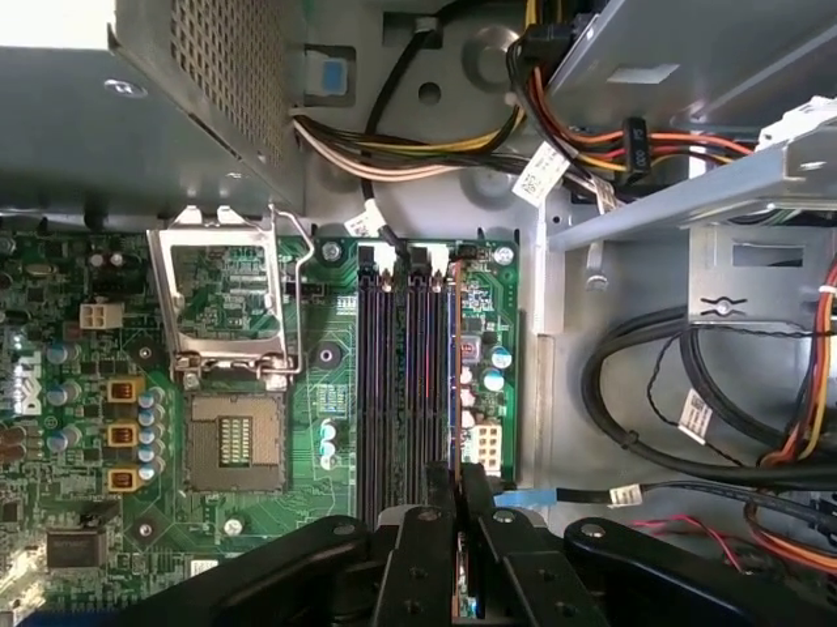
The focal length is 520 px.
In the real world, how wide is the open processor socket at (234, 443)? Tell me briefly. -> Close to 41 mm.
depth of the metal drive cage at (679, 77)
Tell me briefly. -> It's 165 mm away.
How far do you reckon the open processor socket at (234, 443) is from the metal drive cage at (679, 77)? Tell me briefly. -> Looks like 213 mm.
